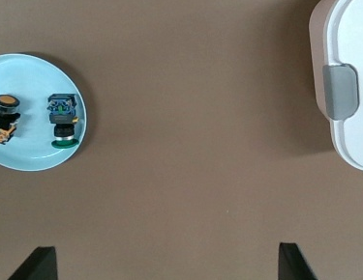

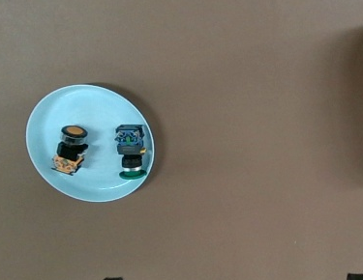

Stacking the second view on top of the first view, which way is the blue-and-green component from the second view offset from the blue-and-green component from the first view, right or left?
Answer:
Right
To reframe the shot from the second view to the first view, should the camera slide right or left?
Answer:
Right
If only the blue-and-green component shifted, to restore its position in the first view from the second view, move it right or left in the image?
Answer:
Left
